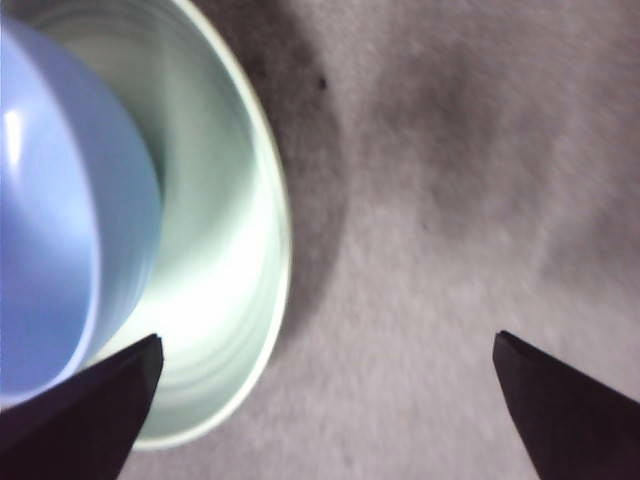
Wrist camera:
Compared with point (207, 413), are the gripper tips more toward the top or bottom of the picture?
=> top
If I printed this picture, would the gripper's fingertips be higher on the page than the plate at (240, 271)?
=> no
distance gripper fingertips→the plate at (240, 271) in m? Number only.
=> 0.075
